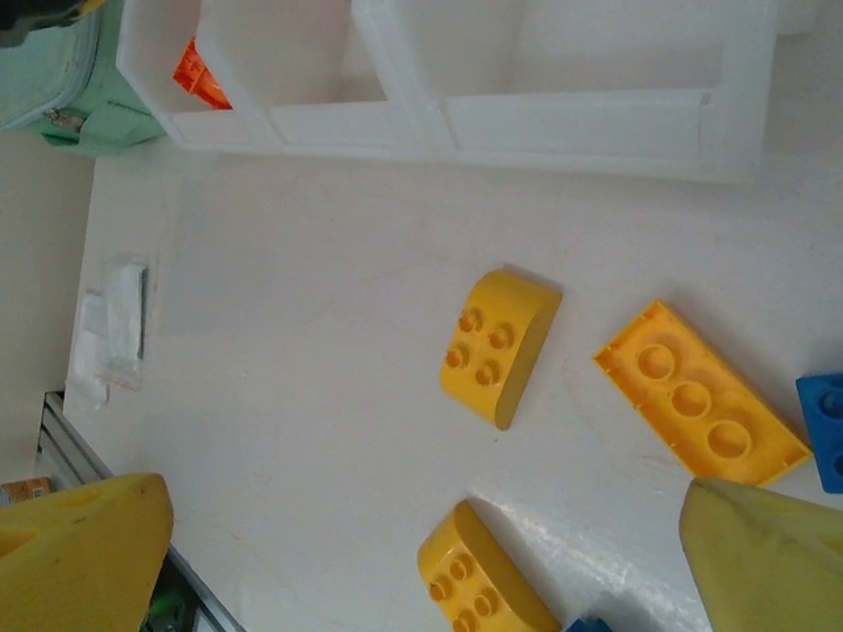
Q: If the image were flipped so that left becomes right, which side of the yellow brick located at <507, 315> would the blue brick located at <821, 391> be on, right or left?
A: left
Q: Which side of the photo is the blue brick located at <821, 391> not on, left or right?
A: left
